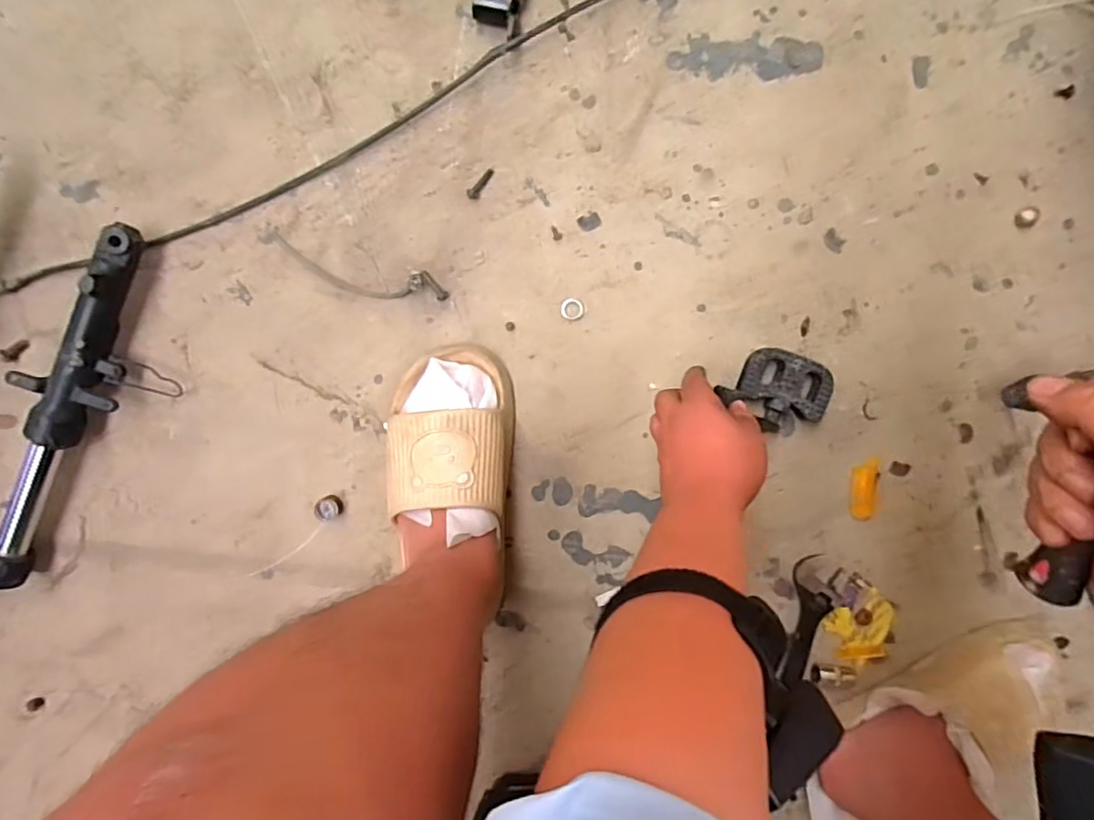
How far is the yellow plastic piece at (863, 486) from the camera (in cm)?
60.9
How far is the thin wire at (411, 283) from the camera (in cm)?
57.0
